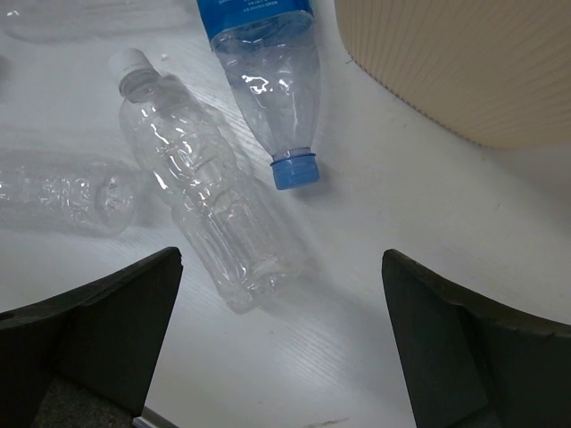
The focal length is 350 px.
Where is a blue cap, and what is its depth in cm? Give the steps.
Position in the image: (296, 171)
Opposite edges: (274, 176), (316, 167)
Size in the image = sqrt((316 - 274)**2 + (176 - 167)**2) = 43 px
Real size ~ 3.1 cm
Depth = focal length * real size / size in the image = 350 * 3.1 / 43 = 25.2 cm
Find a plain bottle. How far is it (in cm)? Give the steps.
Position in the image: (52, 191)
Opposite edges: (64, 232), (70, 155)
Size in the image = sqrt((70 - 64)**2 + (232 - 155)**2) = 77 px
Real size ~ 6.9 cm
Depth = focal length * real size / size in the image = 350 * 6.9 / 77 = 31.4 cm
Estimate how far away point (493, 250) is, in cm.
26.8
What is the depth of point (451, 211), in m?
0.270
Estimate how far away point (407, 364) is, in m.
0.116
